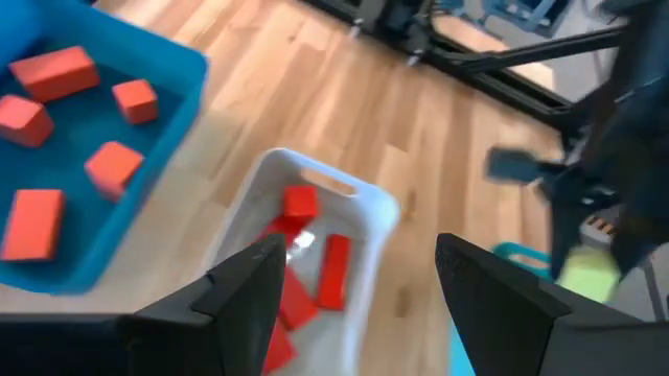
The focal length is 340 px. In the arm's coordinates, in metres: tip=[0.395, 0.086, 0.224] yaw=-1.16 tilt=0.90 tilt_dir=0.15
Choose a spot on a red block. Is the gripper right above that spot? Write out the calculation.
Red block: pixel (330, 299)
Going straight down, the gripper lands at: (268, 332)
Error right in the image ~ 0.055 m
Error up in the image ~ 0.031 m
Image right, in the arm's axes = (cos(yaw), sin(yaw)) = (cos(-1.16), sin(-1.16)) = (0.399, -0.917)
Image up, in the arm's axes = (-sin(yaw), cos(yaw)) = (0.917, 0.399)
Move = error right * image right + error up * image up = 0.055 * (0.399, -0.917) + 0.031 * (0.917, 0.399) = (0.050, -0.038) m
Goal = tip + move = (0.395, 0.086) + (0.050, -0.038) = (0.445, 0.048) m
Distance to move = sqrt(0.050**2 + (-0.038)**2) = 0.063 m
Lined up (within 0.02 m)? 0.063 >= 0.02, so no
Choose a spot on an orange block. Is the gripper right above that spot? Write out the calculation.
Orange block: pixel (26, 123)
Going straight down, the gripper lands at: (268, 332)
Error right in the image ~ -0.230 m
Error up in the image ~ 0.157 m
Image right, in the arm's axes = (cos(yaw), sin(yaw)) = (cos(-1.16), sin(-1.16)) = (0.399, -0.917)
Image up, in the arm's axes = (-sin(yaw), cos(yaw)) = (0.917, 0.399)
Move = error right * image right + error up * image up = -0.230 * (0.399, -0.917) + 0.157 * (0.917, 0.399) = (0.052, 0.274) m
Goal = tip + move = (0.395, 0.086) + (0.052, 0.274) = (0.447, 0.360) m
Distance to move = sqrt(0.052**2 + 0.274**2) = 0.279 m
Lined up (within 0.02 m)? 0.279 >= 0.02, so no
